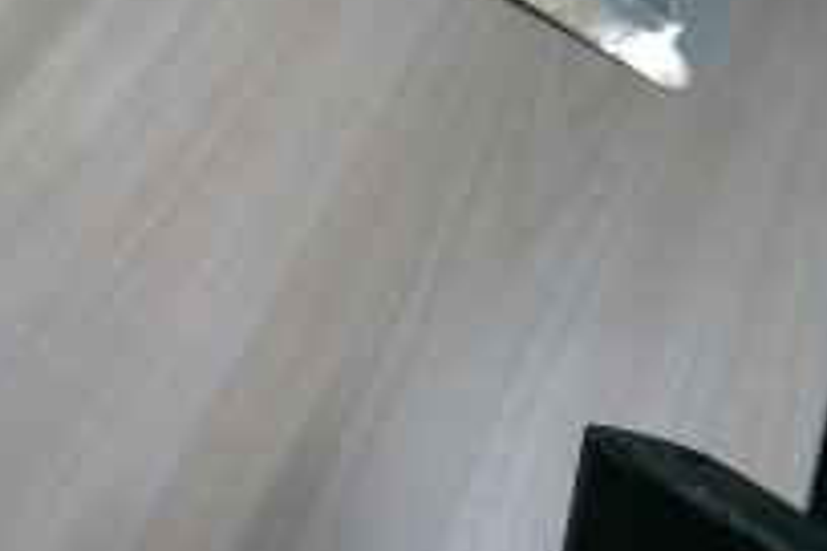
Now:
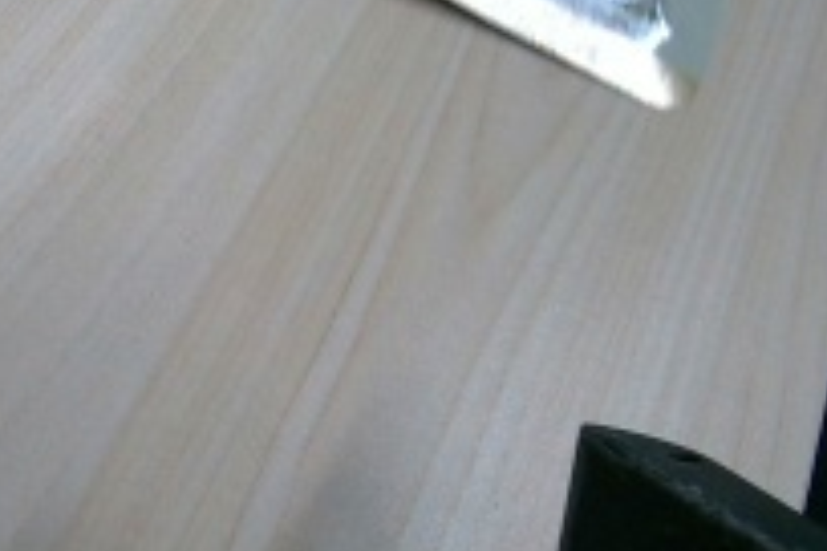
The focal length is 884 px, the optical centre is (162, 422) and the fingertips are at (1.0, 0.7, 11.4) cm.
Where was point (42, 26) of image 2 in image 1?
[124, 65]
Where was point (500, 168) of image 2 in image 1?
[535, 202]
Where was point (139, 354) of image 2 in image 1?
[215, 365]
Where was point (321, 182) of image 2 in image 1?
[376, 211]
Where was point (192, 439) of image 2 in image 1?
[263, 441]
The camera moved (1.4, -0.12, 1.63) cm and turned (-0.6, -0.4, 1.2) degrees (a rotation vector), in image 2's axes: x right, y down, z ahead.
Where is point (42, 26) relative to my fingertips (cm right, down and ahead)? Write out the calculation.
In image 1: (124, 65)
Lens distortion: small
With the camera's turn undone = (124, 65) rotated by (0.6, 0.4, -1.2) degrees = (122, 55)
Parallax in x = 122 - 42 = 80 px
Pixels from centre = 122 - 162 = -40 px
Depth = (focal length × move right - pixels from centre × move ahead) / parallax = (884 × 1.4 - (-40) × 1.63) / 80 = (1237.6 - (-65.2)) / 80 = 1302.8 / 80 = 16.3 cm
Right of the camera = (x - centre x) × depth / focal length = (42 - 162) × 16.3 / 884 = -2.2 cm
Down from the camera = (y - centre y) × depth / focal length = (26 - 422) × 16.3 / 884 = -7.3 cm
From the fingertips = (right, down, depth) - fingertips = (-2.2, -7.3, 16.3) - (1.0, 0.7, 11.4) = (-3.2, -8.0, 4.9) cm
Would the fingertips close on that exact spot? no
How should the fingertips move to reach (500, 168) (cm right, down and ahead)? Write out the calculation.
In image 1: (535, 202)
Lens distortion: small
With the camera's turn undone = (535, 202) rotated by (0.6, 0.4, -1.2) degrees = (538, 184)
Parallax in x = 538 - 500 = 38 px
Pixels from centre = 538 - 162 = 376 px
Depth = (focal length × move right - pixels from centre × move ahead) / parallax = (884 × 1.4 - 376 × 1.63) / 38 = (1237.6 - 612.88) / 38 = 624.72 / 38 = 16.4 cm
Right of the camera = (x - centre x) × depth / focal length = (500 - 162) × 16.4 / 884 = 6.3 cm
Down from the camera = (y - centre y) × depth / focal length = (168 - 422) × 16.4 / 884 = -4.7 cm
From the fingertips = (right, down, depth) - fingertips = (6.3, -4.7, 16.4) - (1.0, 0.7, 11.4) = (5.3, -5.4, 5.0) cm
Would the fingertips close on that exact spot? no
